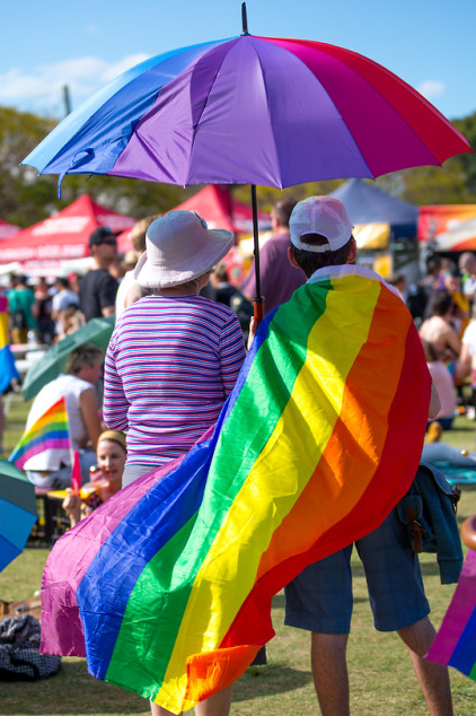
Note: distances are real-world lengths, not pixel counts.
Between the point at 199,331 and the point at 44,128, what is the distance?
47.1 metres

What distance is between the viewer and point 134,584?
8.88 ft

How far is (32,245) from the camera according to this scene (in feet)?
51.5

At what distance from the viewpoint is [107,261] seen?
6.88 meters

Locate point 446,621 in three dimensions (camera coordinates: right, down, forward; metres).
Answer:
(0.53, 0.67, 2.32)

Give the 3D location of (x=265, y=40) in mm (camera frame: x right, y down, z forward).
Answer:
(96, -1105, 3199)

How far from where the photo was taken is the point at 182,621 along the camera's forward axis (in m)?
2.63

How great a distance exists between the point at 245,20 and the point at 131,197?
47326 mm

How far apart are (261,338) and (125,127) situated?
844mm

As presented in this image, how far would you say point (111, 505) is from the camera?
2.96 metres

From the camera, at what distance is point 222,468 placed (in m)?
2.74

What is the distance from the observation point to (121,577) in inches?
108

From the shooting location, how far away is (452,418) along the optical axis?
9.23 meters

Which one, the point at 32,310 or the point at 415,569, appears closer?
the point at 415,569

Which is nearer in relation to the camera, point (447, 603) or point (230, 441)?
point (230, 441)

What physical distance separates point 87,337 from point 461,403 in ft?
23.2

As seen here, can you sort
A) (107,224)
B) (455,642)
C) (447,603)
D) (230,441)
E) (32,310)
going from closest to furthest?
(455,642) → (230,441) → (447,603) → (107,224) → (32,310)

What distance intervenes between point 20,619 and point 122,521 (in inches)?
64.8

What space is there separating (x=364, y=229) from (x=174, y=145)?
16268 mm

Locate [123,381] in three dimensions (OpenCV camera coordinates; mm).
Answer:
(-403, 81, 3221)

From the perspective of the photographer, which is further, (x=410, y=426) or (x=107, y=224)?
(x=107, y=224)

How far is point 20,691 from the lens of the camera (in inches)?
156

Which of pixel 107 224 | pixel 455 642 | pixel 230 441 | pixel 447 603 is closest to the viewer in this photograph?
pixel 455 642
